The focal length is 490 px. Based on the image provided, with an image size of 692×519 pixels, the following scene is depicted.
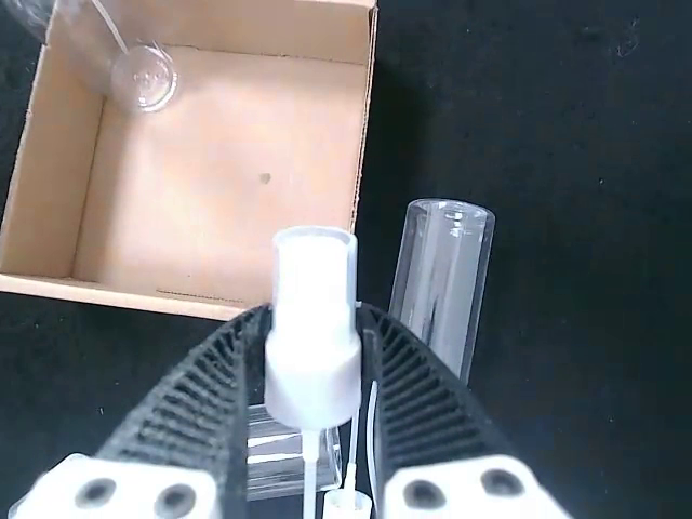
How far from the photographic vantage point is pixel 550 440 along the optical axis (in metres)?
0.242

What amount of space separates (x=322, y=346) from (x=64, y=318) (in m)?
0.207

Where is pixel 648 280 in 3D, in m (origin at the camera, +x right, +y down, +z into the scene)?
(0.155, 0.013, 0.248)

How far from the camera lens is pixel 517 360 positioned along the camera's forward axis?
0.811 ft

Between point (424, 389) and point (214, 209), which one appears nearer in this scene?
point (424, 389)

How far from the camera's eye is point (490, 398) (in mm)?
246

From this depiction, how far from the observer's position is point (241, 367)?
106 mm

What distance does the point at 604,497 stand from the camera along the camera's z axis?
238 millimetres

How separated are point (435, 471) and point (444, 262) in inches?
6.63

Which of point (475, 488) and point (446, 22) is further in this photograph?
point (446, 22)

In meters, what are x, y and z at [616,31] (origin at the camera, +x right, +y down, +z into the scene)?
(0.149, -0.120, 0.265)

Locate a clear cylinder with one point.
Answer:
(443, 281)

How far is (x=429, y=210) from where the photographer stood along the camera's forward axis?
244 millimetres

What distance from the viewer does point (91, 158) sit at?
0.273m

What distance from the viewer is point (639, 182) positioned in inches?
10.00

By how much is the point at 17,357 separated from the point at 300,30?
0.744 feet

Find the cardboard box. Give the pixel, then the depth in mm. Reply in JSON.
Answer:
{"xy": [65, 162], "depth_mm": 254}

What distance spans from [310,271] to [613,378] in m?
0.199

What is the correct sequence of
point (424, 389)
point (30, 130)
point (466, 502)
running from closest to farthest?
point (466, 502), point (424, 389), point (30, 130)
